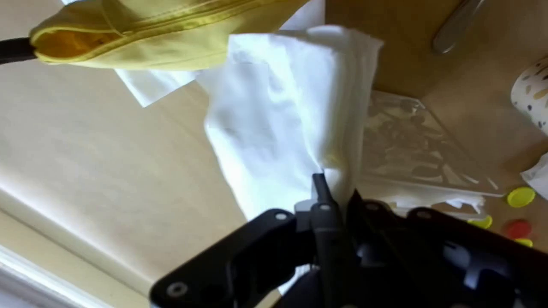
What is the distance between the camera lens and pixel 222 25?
23.6 centimetres

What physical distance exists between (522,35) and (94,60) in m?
0.383

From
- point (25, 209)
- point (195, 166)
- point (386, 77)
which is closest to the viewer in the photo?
point (386, 77)

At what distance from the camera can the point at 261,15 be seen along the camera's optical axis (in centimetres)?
24.2

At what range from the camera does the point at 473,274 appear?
0.341 feet

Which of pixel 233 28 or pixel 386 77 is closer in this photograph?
pixel 233 28

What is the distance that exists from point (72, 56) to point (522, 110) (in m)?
0.419

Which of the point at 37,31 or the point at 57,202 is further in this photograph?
the point at 57,202

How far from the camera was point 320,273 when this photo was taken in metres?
0.084

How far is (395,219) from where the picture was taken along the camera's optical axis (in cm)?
11.9

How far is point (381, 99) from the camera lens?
31.9 cm

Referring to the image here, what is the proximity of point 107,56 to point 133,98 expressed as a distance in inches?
4.16

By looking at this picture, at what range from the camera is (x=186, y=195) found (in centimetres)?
40.7

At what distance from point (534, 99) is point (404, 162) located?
186 mm

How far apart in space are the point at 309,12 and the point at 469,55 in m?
0.176

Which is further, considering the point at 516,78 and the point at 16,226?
the point at 16,226

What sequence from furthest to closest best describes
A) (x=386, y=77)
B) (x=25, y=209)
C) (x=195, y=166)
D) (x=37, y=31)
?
(x=25, y=209) > (x=195, y=166) > (x=386, y=77) > (x=37, y=31)

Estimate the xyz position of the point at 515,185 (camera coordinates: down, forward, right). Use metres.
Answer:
(0.038, 0.411, 0.313)

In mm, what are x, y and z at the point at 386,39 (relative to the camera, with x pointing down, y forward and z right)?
(-114, 306, 108)

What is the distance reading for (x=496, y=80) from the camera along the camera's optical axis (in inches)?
13.05

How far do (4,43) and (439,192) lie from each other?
0.305 m

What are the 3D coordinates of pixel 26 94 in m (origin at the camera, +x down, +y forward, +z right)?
(-0.064, 0.325, -0.258)

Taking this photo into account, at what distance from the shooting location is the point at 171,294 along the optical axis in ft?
0.271
